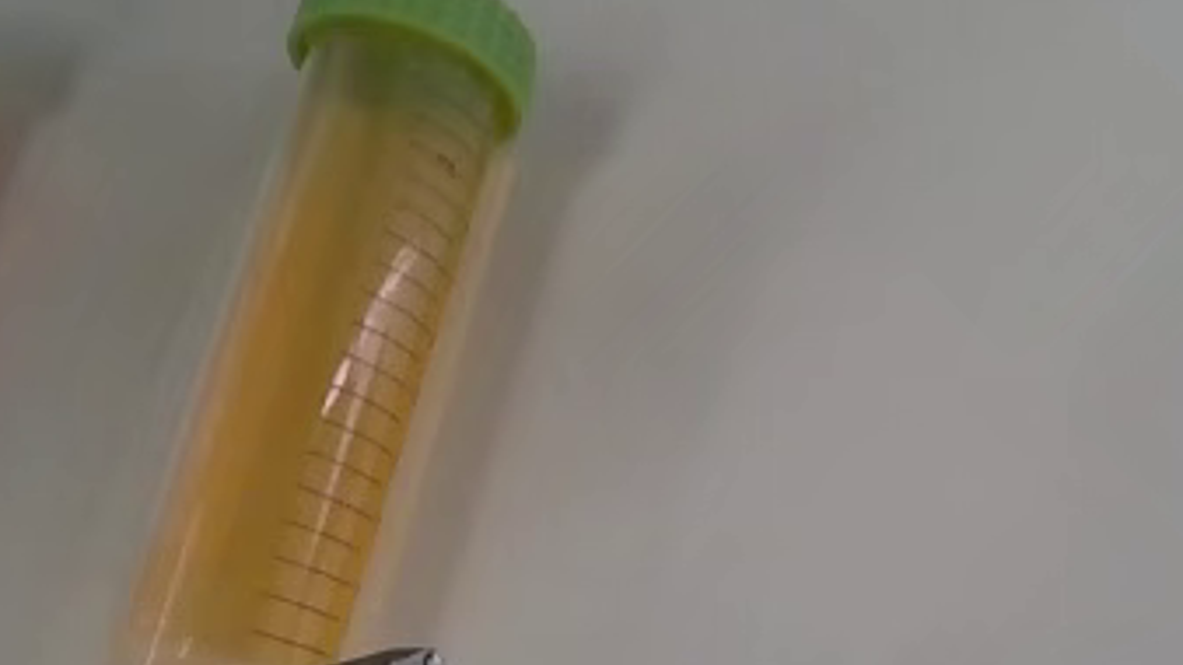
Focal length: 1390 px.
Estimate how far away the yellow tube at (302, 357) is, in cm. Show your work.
Physical size ≈ 3.1 cm
Edges: (223, 335), (439, 395)
Apparent size = √((439 − 223)² + (395 − 335)²) = 224 px
Distance = focal length × physical size ÷ apparent size = 1390 × 3.1 ÷ 224 = 19.2 cm
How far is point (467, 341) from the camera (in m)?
0.216
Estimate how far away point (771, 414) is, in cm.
22.2
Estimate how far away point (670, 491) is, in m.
0.216
